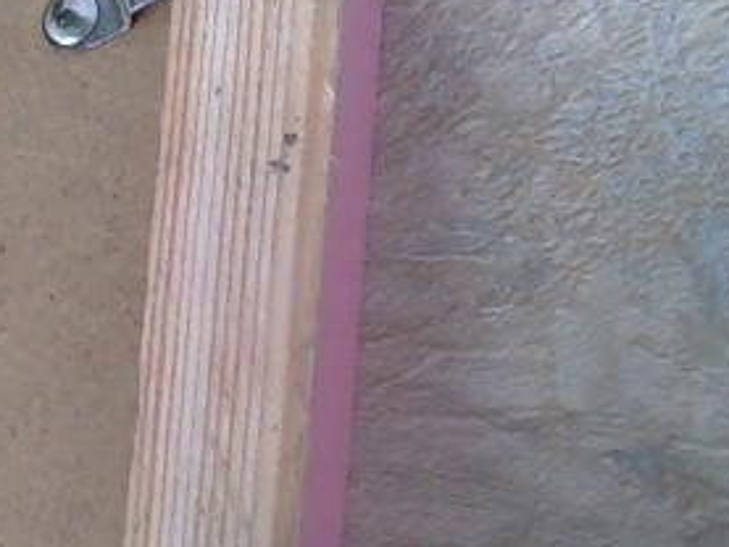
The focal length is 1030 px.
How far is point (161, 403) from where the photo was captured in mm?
86

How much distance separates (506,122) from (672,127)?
15mm

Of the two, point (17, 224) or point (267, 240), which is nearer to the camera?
point (267, 240)

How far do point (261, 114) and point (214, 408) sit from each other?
2.5cm

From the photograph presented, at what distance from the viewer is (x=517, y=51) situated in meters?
0.107

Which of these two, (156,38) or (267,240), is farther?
(156,38)

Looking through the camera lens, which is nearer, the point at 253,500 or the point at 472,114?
the point at 253,500

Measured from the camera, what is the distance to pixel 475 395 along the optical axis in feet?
0.334

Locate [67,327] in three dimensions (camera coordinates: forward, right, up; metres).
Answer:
(0.107, -0.032, -0.006)

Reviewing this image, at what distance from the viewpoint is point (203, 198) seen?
0.089 meters

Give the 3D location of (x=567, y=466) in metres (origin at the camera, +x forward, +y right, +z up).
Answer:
(0.099, 0.019, -0.018)

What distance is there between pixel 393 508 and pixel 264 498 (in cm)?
2.4

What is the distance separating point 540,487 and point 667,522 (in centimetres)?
1.1

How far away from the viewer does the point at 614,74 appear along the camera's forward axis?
105 millimetres

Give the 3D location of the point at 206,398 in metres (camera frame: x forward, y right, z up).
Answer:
(0.084, -0.013, -0.010)

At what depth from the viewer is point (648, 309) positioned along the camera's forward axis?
0.329ft

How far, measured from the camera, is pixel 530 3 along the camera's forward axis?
0.353 feet

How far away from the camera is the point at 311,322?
8.5cm

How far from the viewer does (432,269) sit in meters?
0.105
